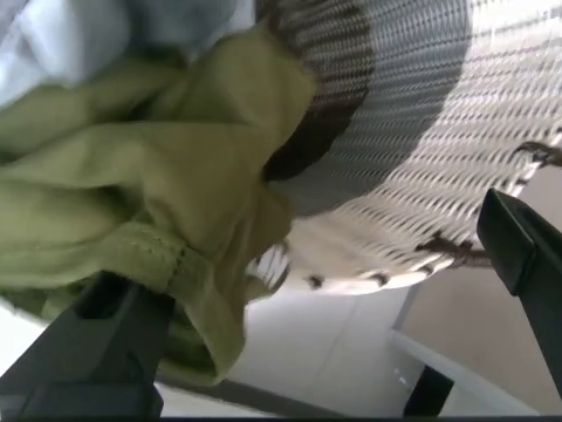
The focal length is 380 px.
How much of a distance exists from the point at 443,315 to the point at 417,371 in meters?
0.288

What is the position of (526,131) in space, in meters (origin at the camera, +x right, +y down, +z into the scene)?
(0.230, -0.074, 0.332)

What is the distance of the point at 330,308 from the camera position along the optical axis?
2.742 feet

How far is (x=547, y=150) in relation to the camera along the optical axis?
0.287 m

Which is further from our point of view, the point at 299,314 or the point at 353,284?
the point at 299,314

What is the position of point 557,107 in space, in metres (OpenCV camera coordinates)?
(0.262, -0.098, 0.332)

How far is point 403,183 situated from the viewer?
0.371 m

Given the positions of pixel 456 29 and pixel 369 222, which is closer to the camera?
pixel 369 222

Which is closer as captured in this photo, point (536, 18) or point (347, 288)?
point (347, 288)

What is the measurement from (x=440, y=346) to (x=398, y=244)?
68.8 cm

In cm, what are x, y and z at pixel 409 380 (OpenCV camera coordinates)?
(36.7, 48.3, 104.1)

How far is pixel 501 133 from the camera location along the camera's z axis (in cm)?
34.9

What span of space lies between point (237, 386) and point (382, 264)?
0.603 m

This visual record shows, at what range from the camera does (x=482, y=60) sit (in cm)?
42.3

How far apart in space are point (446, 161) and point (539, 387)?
0.601m

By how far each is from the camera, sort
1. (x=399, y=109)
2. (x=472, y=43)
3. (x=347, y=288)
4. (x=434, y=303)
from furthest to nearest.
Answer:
(x=434, y=303) → (x=399, y=109) → (x=472, y=43) → (x=347, y=288)

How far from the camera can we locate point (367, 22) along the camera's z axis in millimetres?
503

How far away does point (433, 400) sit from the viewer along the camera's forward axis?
0.984 metres

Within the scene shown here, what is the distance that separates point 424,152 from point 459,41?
159 mm

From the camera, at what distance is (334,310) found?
84.1 centimetres

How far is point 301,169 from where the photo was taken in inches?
20.45

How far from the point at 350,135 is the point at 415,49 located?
0.457 ft

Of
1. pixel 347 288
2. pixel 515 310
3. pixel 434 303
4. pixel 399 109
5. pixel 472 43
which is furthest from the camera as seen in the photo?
pixel 434 303
